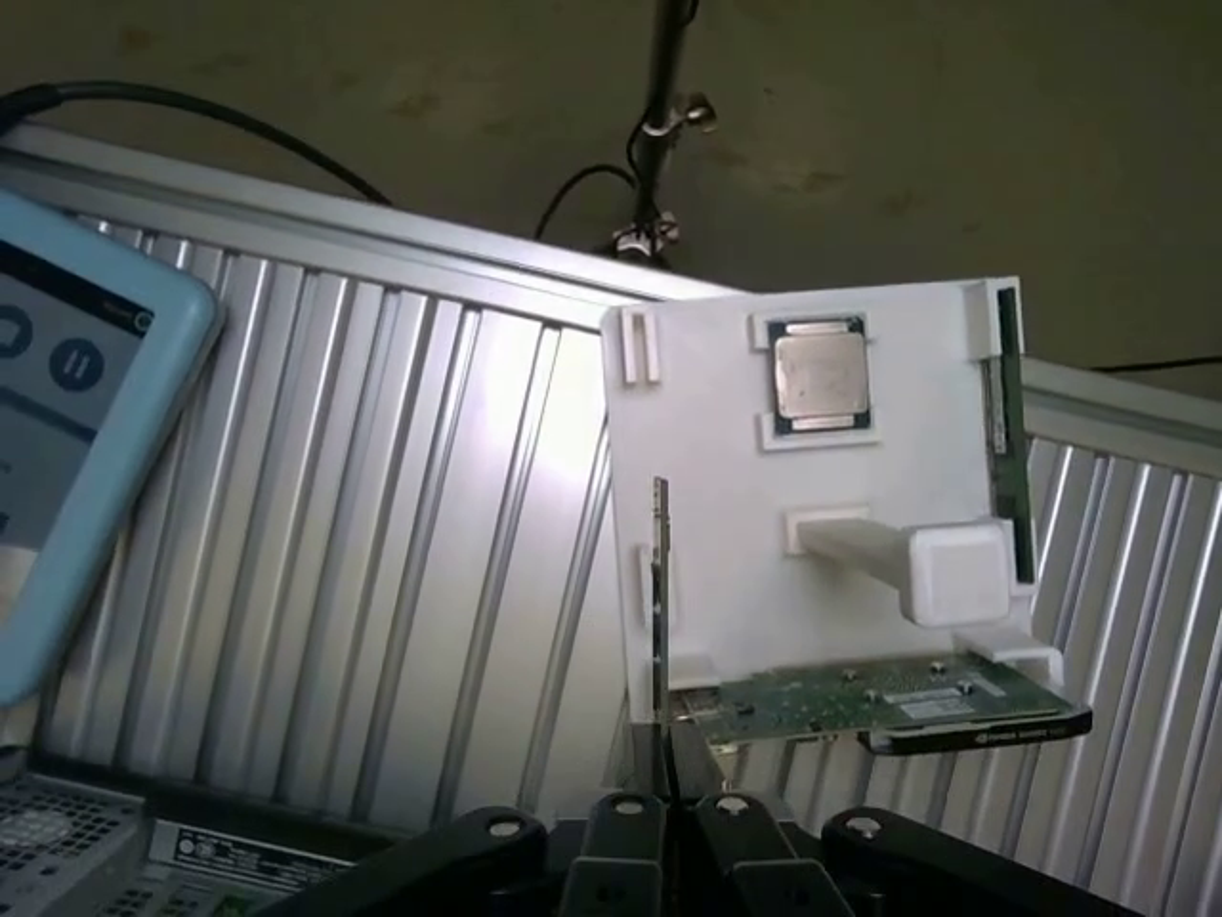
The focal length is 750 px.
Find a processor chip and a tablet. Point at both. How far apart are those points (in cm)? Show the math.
Processor chip: at (821, 371), depth ≈ 34.5 cm
Tablet: at (107, 333), depth ≈ 33.2 cm
Offset across the image ≈ 32.2 cm
Depth offset = 34.5 − 33.2 = 1.3 cm
Total distance = √(offset across the image² + depth offset²) = √(32.2² + 1.3²) = 32.2 cm
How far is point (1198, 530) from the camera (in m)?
0.371
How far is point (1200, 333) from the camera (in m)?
1.256
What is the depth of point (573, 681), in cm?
36.8
